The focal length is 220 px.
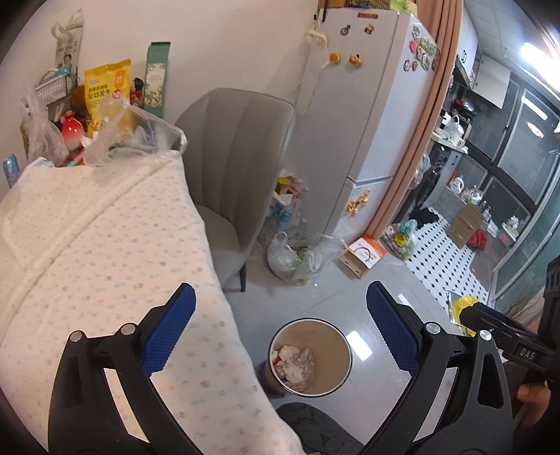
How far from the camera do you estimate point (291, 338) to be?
2.160 ft

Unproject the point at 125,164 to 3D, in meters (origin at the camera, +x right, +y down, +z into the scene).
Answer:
(-0.392, -0.152, 0.427)

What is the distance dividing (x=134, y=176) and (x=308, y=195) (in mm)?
971

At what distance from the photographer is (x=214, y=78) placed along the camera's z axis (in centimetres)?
80.2

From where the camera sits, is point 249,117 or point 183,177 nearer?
point 183,177

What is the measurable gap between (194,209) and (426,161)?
150.3cm

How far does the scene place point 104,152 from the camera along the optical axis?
30.7 centimetres

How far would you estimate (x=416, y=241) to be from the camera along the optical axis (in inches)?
58.33

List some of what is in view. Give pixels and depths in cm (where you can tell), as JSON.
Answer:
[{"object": "table", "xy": [88, 245]}, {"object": "white fridge", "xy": [371, 116], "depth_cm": 75.7}, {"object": "round white trash bin", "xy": [336, 334], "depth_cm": 57.0}]

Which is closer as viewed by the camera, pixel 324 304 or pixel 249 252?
pixel 249 252

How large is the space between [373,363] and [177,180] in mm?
1165

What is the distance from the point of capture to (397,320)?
75 millimetres

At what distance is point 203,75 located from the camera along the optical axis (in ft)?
2.513

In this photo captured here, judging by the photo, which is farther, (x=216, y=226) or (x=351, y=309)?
(x=351, y=309)

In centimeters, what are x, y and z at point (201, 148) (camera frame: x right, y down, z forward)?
(-28.9, -28.0, 72.6)

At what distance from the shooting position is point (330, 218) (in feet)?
3.690

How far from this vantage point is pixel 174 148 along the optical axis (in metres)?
0.482

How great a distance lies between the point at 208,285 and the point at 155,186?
26.5cm
